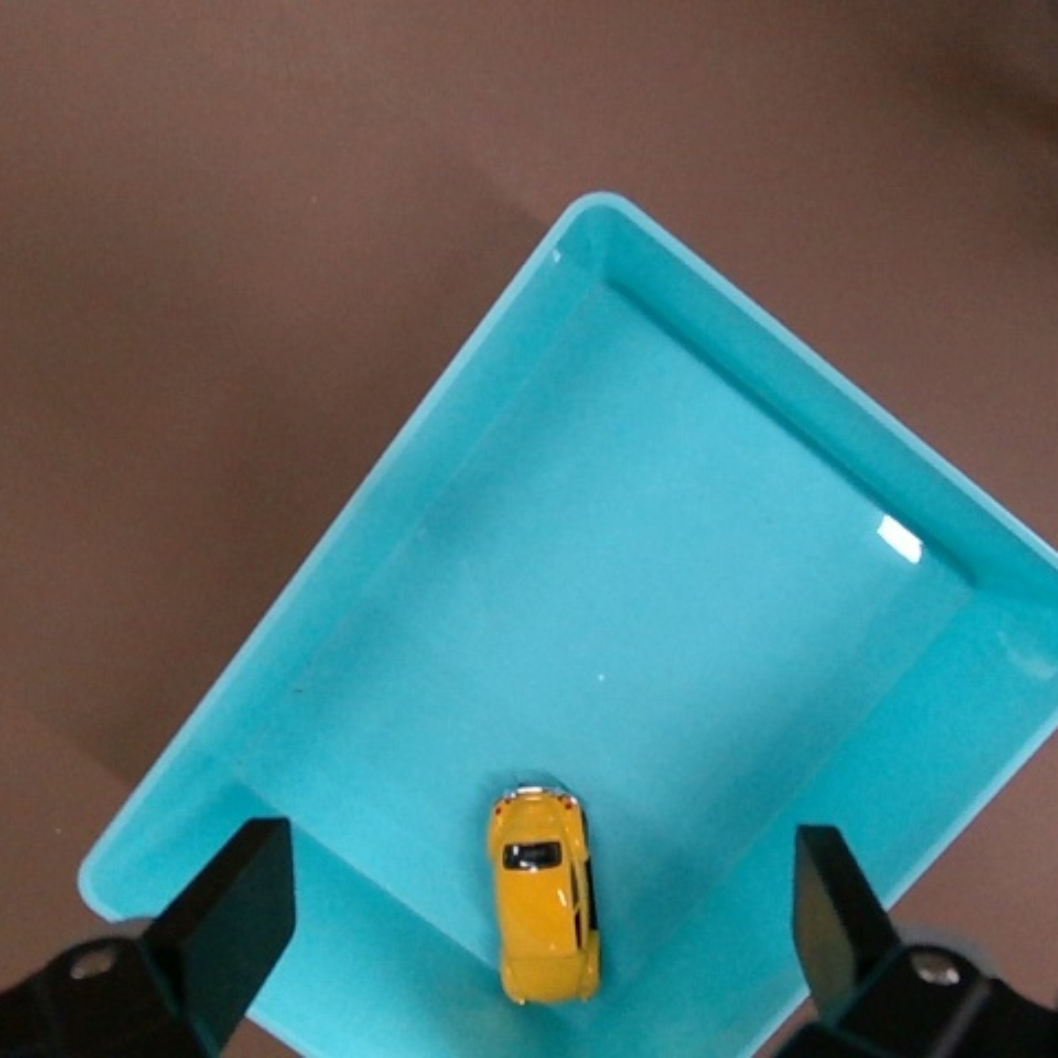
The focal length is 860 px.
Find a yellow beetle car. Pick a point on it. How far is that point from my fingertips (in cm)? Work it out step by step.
Where the fingertips would meet: at (550, 843), depth ≈ 16.4 cm
Yellow beetle car: at (549, 959), depth ≈ 38.2 cm
Forward = object depth − fingertip depth = 38.2 − 16.4 = 21.8 cm
Right of the fingertips ≈ -1.5 cm
Down from the fingertips ≈ 13.3 cm
Distance = √(forward² + right² + down²) = √(21.8² + (-1.5)² + 13.3²) = 25.6 cm
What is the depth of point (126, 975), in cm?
10.4
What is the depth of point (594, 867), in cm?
41.1
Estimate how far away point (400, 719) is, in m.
0.404
